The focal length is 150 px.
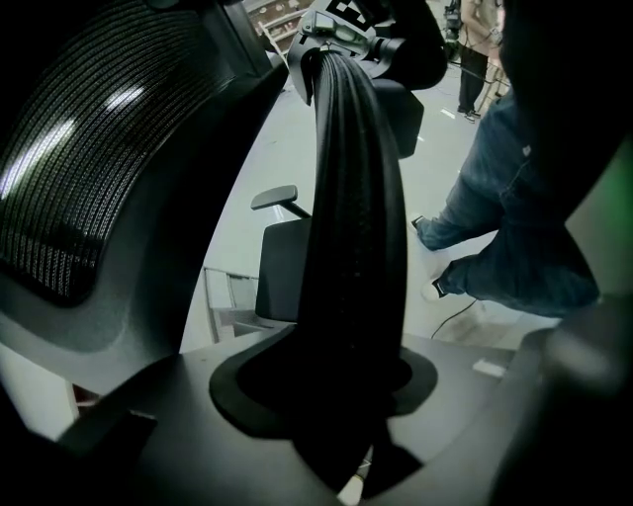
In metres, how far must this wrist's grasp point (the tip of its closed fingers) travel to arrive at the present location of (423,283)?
1.018

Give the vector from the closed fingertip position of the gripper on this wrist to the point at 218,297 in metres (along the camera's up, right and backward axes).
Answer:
(-0.166, -0.496, -0.510)

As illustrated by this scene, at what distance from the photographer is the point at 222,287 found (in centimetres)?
67.7

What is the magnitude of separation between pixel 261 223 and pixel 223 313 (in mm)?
1119

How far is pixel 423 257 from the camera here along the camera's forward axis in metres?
0.896

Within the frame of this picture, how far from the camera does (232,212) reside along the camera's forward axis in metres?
1.777

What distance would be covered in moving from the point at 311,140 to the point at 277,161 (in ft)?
1.754

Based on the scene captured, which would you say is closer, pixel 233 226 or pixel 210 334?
pixel 210 334

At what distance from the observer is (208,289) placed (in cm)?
59.5

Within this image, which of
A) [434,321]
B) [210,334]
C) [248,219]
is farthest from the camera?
[248,219]

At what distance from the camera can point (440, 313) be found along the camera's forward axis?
2.493ft

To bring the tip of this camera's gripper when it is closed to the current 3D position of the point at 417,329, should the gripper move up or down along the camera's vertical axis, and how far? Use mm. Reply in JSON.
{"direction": "down", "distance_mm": 440}

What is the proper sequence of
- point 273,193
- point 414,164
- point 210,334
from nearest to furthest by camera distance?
point 273,193, point 210,334, point 414,164

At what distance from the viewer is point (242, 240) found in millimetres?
1545

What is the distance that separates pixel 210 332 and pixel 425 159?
1.880 m

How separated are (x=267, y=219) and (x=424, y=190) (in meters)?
1.486

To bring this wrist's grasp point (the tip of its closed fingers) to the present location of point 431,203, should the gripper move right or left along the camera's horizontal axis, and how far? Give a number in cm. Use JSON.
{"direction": "right", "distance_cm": 83.3}

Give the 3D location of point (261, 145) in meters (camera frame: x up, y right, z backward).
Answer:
(1.854, -1.005, -2.166)

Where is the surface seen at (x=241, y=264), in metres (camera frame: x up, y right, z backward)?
(-0.125, -0.809, -1.445)

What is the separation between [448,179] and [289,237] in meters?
1.330

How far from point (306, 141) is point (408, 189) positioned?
152.6 centimetres

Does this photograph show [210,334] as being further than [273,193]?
Yes

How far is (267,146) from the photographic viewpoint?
2.071 m

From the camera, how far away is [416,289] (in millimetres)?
863

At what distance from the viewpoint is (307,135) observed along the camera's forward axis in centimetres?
179.2

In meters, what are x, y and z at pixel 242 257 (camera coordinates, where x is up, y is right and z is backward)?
(-0.053, -0.810, -1.470)

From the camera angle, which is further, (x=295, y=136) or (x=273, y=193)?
(x=295, y=136)
